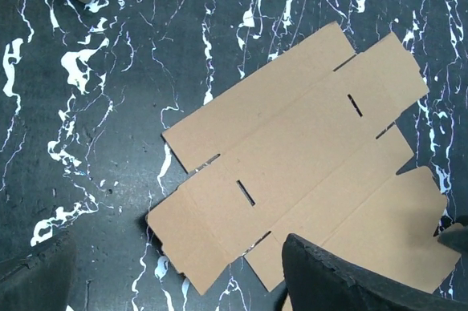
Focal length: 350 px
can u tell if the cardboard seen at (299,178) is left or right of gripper Right.
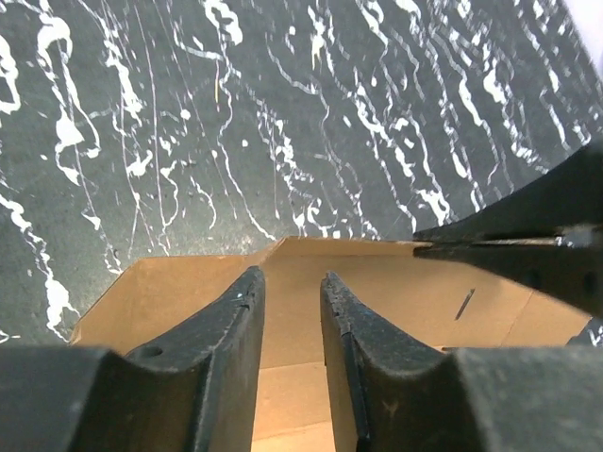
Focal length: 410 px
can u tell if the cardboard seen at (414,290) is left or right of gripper Right.
